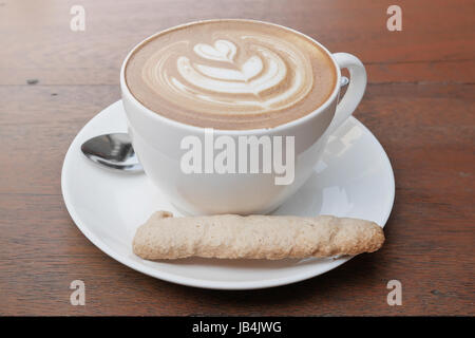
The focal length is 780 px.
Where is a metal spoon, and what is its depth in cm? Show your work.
Pixel: (121, 150)
Edges: (86, 156), (347, 82)
Size in pixels = sqrt((347 - 86)^2 + (156 - 82)^2) = 271 px
Physical size ≈ 13.0 cm
Depth = focal length * physical size / size in pixels = 780 * 13.0 / 271 = 37.4 cm
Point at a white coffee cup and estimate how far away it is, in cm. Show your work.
Pixel: (236, 186)
Edges: (146, 171), (359, 101)
Size in pixels = sqrt((359 - 146)^2 + (171 - 101)^2) = 224 px
Physical size ≈ 9.4 cm
Depth = focal length * physical size / size in pixels = 780 * 9.4 / 224 = 32.7 cm
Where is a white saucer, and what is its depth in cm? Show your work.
Pixel: (137, 199)
Edges: (71, 214), (391, 202)
Size in pixels = sqrt((391 - 71)^2 + (214 - 202)^2) = 320 px
Physical size ≈ 14.4 cm
Depth = focal length * physical size / size in pixels = 780 * 14.4 / 320 = 35.1 cm
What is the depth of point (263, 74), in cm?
34.1
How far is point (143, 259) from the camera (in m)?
0.308
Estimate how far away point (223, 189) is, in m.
0.320
